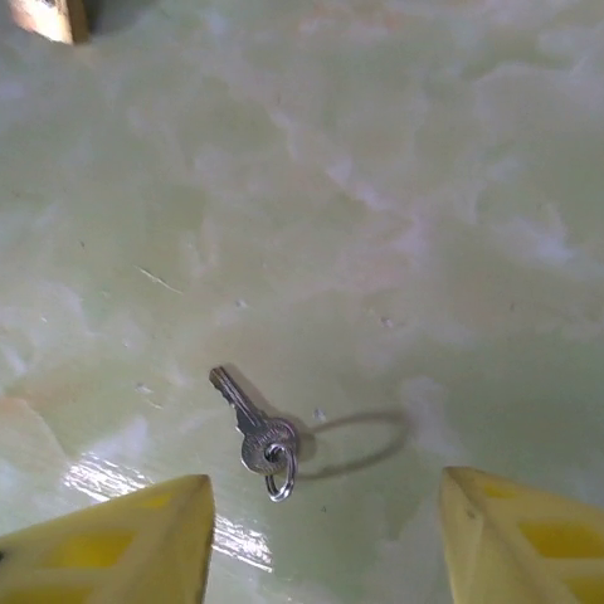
Tell me whether the small key sits left of the fingers.
Yes

Ignoring left-right and up-down, how far ahead of the fingers along the approach axis is the small key? I need it in centimeters.
3.9 centimetres

